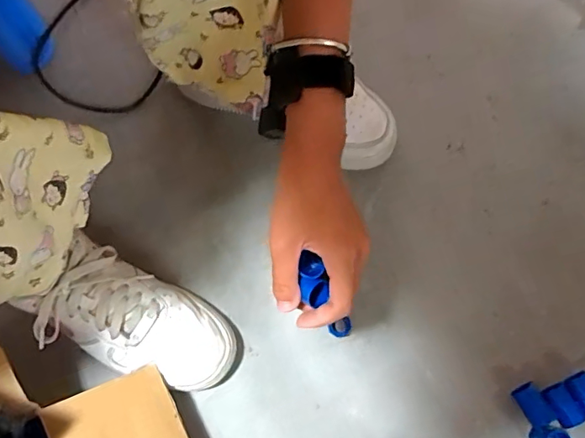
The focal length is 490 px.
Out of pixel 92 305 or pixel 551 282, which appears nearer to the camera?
pixel 92 305

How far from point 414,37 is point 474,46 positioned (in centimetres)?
7.1

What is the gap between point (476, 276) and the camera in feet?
1.663

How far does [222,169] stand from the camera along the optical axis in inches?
21.87

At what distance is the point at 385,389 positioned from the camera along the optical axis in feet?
1.552

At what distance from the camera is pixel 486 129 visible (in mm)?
562

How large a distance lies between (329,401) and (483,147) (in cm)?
32.4

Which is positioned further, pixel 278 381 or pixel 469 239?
pixel 469 239

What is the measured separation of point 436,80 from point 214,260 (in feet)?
1.104

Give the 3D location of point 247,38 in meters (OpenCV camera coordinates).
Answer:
(-0.038, -0.149, 0.434)

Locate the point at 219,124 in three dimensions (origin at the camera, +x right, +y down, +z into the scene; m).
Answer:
(-0.083, -0.105, 0.580)

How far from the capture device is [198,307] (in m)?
0.462

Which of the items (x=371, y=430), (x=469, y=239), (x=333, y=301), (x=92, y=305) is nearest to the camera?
(x=333, y=301)

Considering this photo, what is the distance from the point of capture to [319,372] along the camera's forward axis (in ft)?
1.565

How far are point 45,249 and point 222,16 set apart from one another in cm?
22.7

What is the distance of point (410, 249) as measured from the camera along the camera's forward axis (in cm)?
52.4

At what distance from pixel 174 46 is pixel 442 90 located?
0.313 meters

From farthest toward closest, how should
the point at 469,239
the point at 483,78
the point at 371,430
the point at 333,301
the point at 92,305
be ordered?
the point at 483,78, the point at 469,239, the point at 371,430, the point at 92,305, the point at 333,301

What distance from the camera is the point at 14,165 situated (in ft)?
0.963

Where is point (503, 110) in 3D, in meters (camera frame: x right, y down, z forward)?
(0.234, -0.116, 0.562)

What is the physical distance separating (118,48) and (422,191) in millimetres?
386

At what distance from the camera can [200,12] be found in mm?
409

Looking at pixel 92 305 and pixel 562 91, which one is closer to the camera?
pixel 92 305
